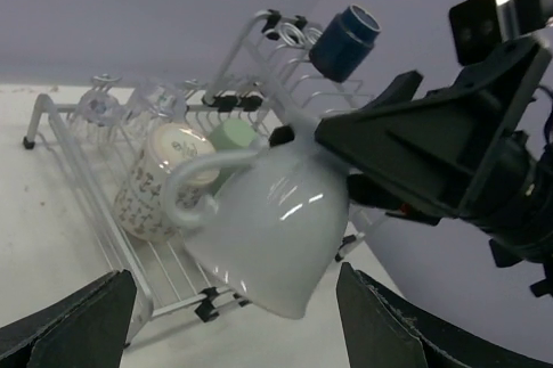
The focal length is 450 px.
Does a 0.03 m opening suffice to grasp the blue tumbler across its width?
no

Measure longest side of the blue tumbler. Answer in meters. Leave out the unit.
0.094

